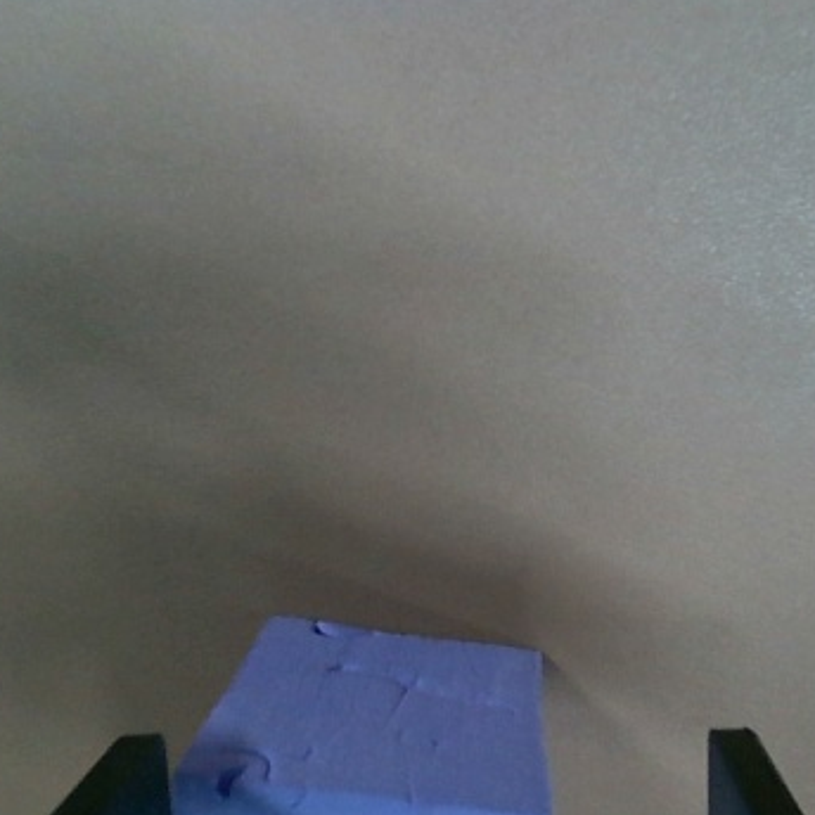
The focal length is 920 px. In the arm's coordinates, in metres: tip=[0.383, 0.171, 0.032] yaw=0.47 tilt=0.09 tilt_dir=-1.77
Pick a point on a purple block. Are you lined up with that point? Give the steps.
Purple block: at (377, 797)
Spot straight below the gripper: (440, 742)
Offset right in the image ≈ -0.008 m
Offset up in the image ≈ 0.000 m
Image right, in the arm's axes = (cos(yaw), sin(yaw)) = (cos(0.47), sin(0.47)) = (0.892, 0.453)
Image up, in the arm's axes = (-sin(yaw), cos(yaw)) = (-0.453, 0.892)
Move = offset right * image right + offset up * image up = -0.008 * (0.892, 0.453) + 0.000 * (-0.453, 0.892) = (-0.007, -0.004) m
New position = tip + move = (0.383, 0.171) + (-0.007, -0.004) = (0.376, 0.167) m
Distance to move = sqrt((-0.007)^2 + (-0.004)^2) = 0.008 m
Lined up (within 0.02 m)? 0.008 < 0.02, so yes
